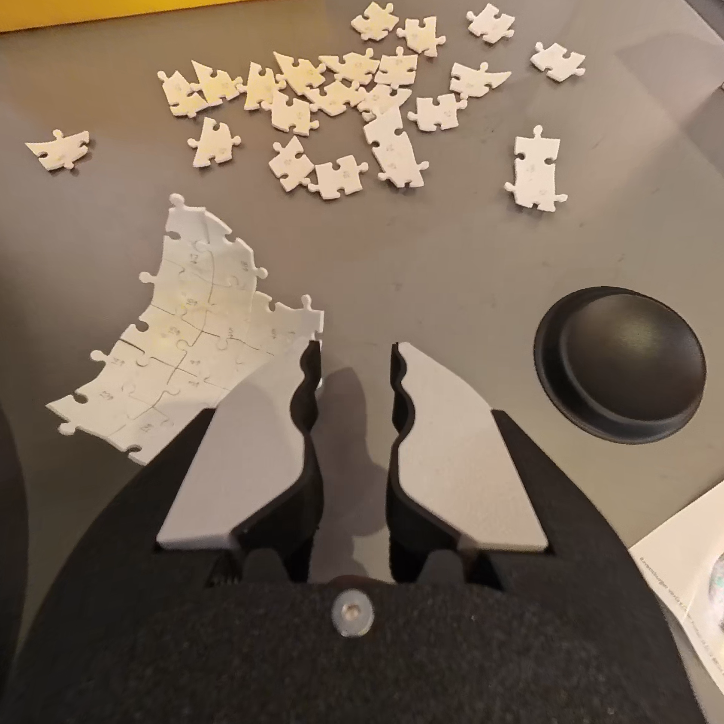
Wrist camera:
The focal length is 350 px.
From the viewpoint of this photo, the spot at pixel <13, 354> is 19.8 cm away.
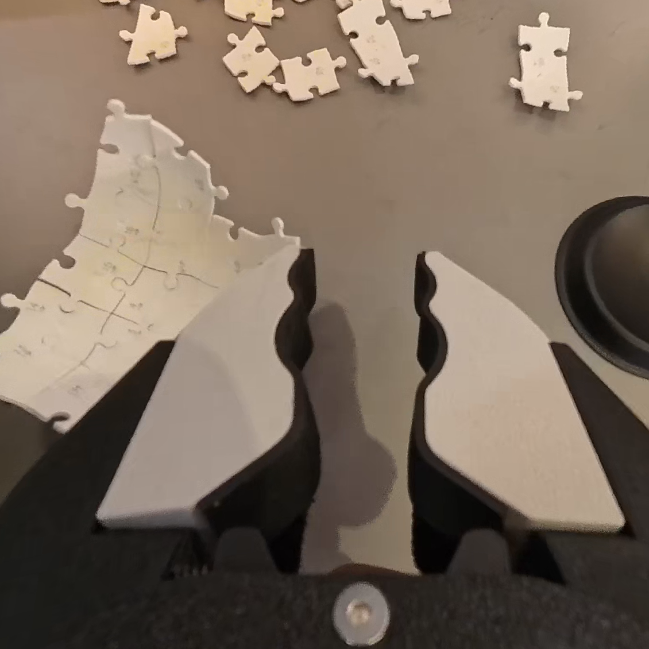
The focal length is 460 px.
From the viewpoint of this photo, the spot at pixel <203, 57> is 24.9 cm away.
